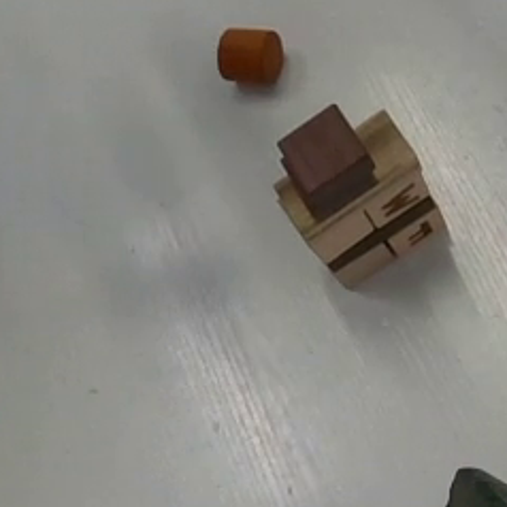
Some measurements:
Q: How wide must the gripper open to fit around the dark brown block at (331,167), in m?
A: That'd be about 0.031 m.
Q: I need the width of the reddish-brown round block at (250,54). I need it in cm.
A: Somewhere near 3.7 cm.
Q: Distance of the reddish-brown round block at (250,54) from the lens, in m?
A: About 0.473 m.
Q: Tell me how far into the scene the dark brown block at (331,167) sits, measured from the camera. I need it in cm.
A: Depth: 34.0 cm.
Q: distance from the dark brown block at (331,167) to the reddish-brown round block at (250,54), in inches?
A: 6.6 in or so.
